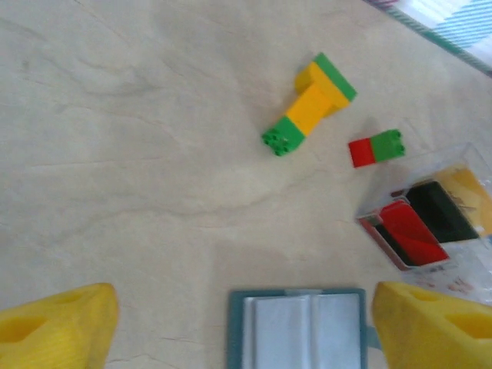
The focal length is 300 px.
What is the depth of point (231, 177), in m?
0.300
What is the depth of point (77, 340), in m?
0.072
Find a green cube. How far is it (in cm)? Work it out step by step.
Position in the image: (387, 144)
Edge pixels: (384, 132), (391, 158)
Apparent size = √((391 - 384)² + (158 - 132)²) = 27 px
True size ≈ 3.1 cm
Distance = focal length · true size / apparent size = 300 · 3.1 / 27 = 34.4 cm
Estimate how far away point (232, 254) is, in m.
0.287
